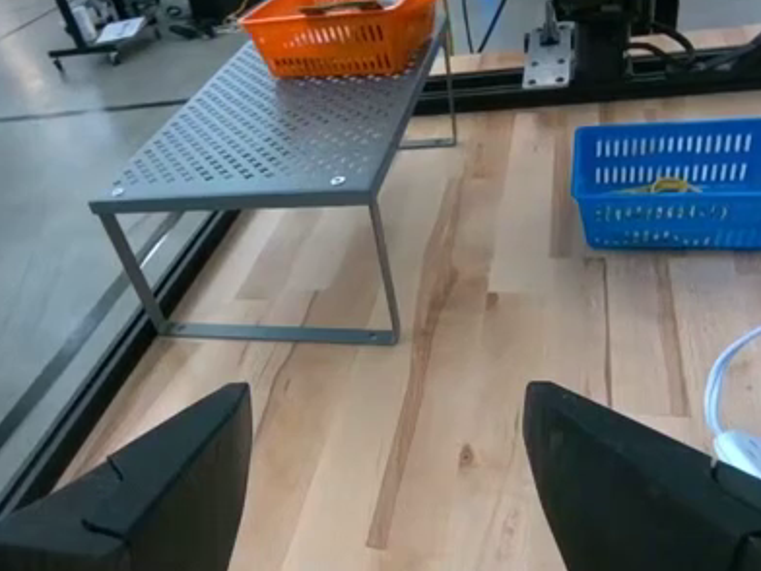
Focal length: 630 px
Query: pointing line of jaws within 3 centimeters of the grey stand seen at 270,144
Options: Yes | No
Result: No
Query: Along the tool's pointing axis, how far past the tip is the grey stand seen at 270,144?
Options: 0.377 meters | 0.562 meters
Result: 0.377 meters
